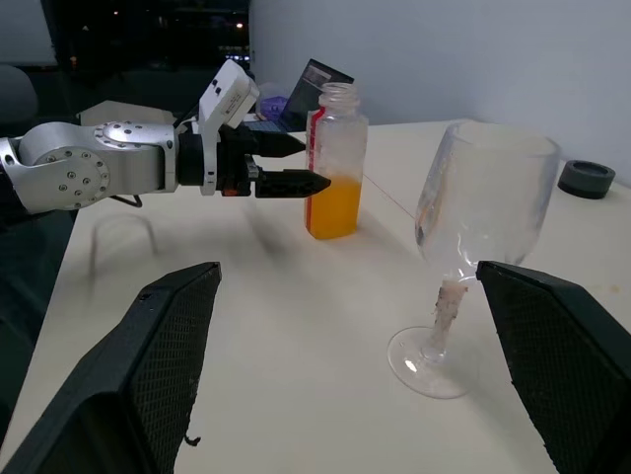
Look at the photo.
* **the bottle @ (338, 148) longest visible dimension:** 159 mm
* **width across the bottle @ (338, 148):** 60 mm
